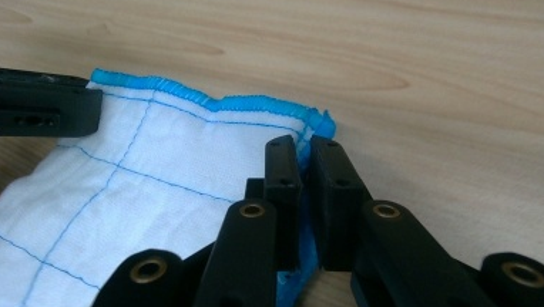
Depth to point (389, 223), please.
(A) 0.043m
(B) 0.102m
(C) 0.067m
C
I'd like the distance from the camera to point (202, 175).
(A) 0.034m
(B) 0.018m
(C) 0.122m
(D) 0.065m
C
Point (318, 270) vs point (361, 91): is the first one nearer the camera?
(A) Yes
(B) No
A
